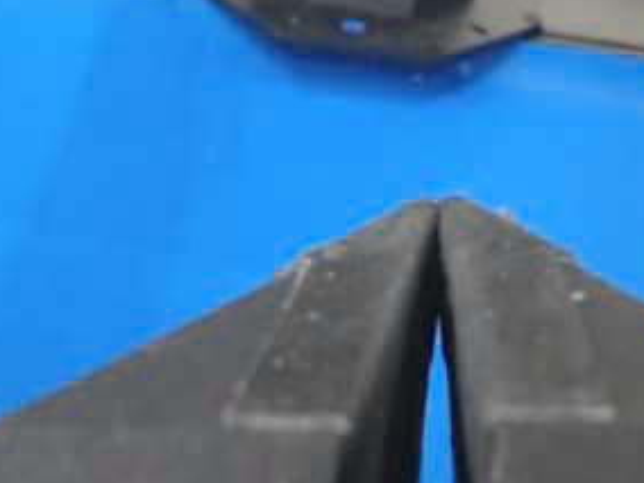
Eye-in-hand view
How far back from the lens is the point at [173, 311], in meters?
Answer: approximately 0.581 meters
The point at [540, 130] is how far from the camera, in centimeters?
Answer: approximately 72.9 centimeters
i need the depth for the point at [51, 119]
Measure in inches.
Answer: approximately 26.7 inches
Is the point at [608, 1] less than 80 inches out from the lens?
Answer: yes
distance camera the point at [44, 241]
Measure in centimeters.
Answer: approximately 60.6 centimeters
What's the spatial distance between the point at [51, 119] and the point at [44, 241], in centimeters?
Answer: approximately 9.2 centimeters
